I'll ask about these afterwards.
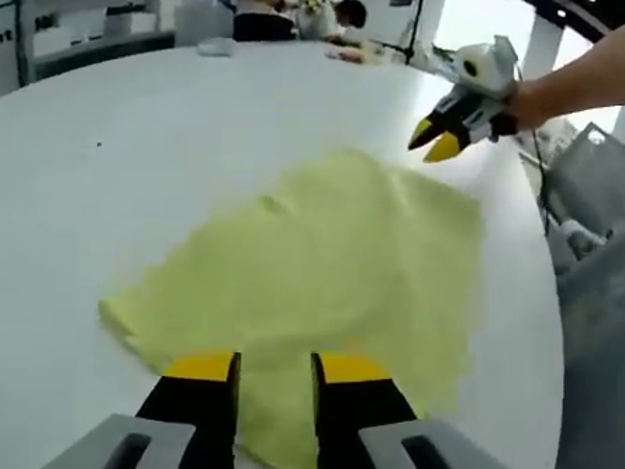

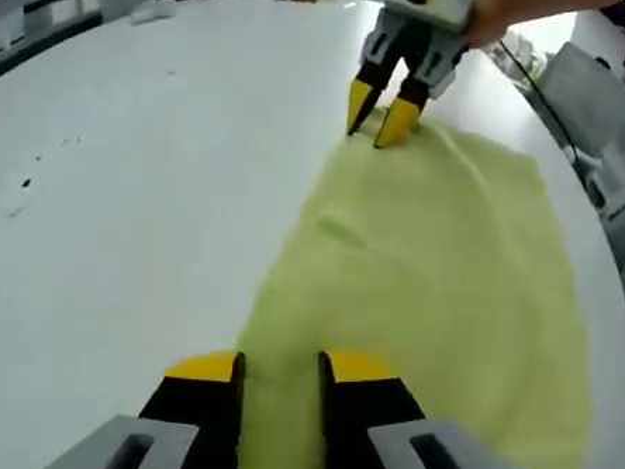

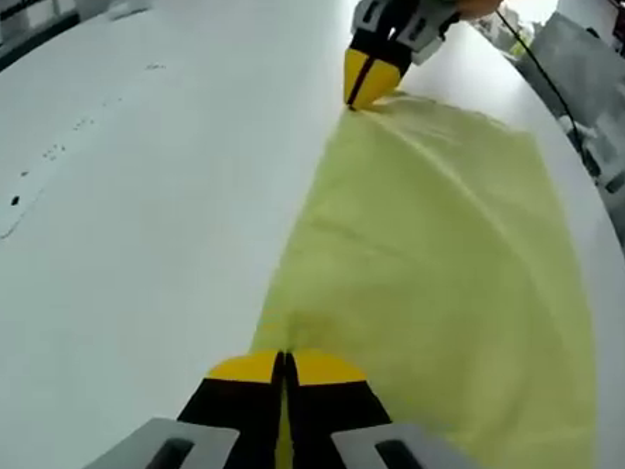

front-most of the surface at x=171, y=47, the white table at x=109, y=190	The white table at x=109, y=190
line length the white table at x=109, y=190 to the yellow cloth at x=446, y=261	22 cm
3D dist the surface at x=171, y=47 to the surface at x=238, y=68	14 cm
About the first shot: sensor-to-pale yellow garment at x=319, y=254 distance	24 cm
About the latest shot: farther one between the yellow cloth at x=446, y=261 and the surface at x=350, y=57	The surface at x=350, y=57
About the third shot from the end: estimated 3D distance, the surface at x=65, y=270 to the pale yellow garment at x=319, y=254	20 cm
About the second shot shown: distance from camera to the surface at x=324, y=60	37 cm
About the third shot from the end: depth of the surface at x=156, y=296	18 cm
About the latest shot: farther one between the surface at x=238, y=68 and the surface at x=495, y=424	The surface at x=238, y=68
